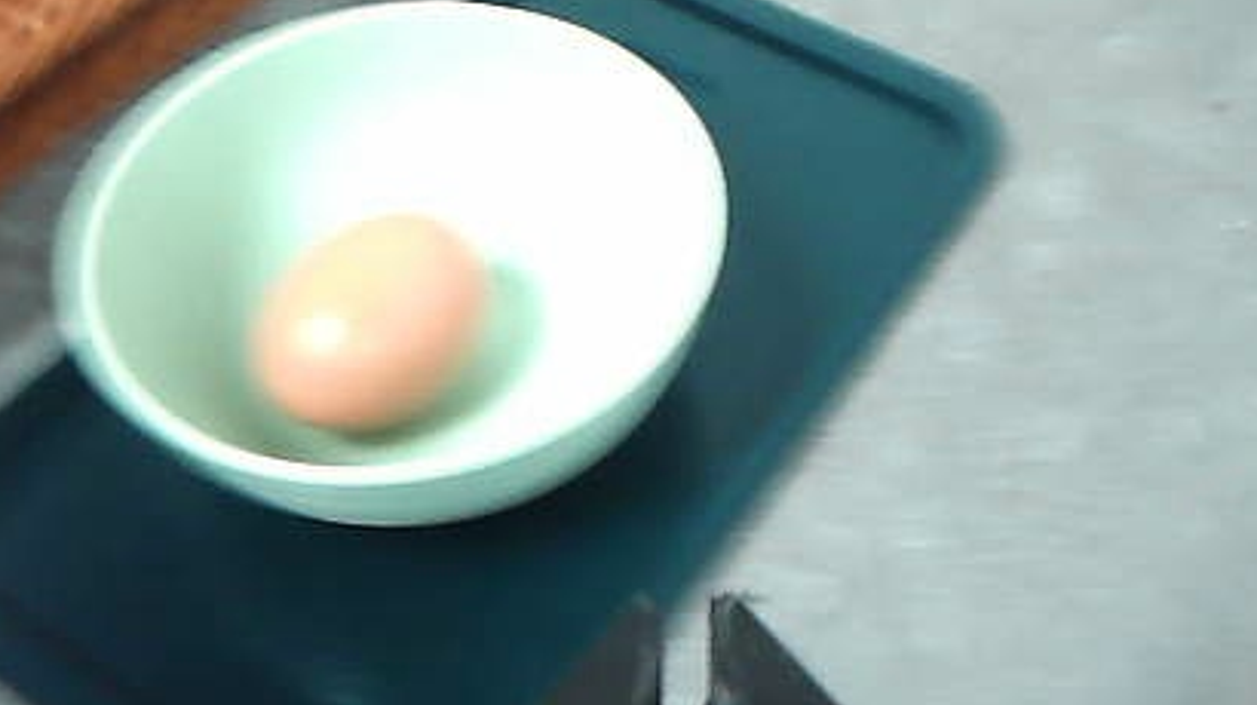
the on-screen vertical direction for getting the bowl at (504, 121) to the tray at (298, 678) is down
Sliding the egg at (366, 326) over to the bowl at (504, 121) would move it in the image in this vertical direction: up.
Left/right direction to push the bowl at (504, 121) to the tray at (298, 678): left.
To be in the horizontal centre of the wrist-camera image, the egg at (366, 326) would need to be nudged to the right.
